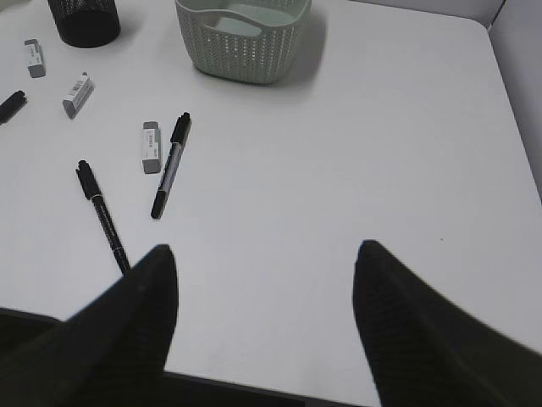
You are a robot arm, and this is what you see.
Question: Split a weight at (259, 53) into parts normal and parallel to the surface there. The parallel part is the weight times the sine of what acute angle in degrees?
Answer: Approx. 81 degrees

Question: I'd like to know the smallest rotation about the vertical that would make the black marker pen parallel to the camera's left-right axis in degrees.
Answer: Approx. 86 degrees

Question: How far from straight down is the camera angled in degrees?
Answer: Approx. 36 degrees

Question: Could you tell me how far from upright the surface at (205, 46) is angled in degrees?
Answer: Approx. 8 degrees

